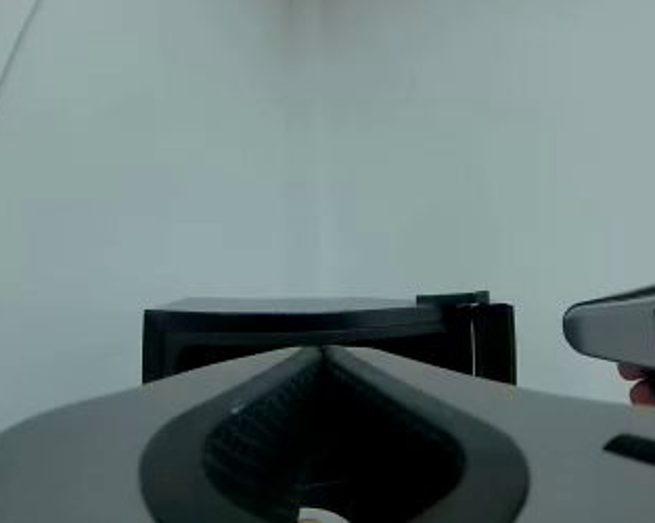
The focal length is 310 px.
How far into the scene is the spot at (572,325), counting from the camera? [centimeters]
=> Approx. 15.4 cm.
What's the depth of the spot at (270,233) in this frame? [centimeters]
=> Approx. 109.0 cm.
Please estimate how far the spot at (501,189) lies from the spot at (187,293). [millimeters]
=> Approx. 964 mm.
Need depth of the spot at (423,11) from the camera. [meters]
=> Approx. 1.000 m.
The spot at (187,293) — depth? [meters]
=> Approx. 0.785 m.
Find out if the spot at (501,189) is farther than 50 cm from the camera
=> Yes.
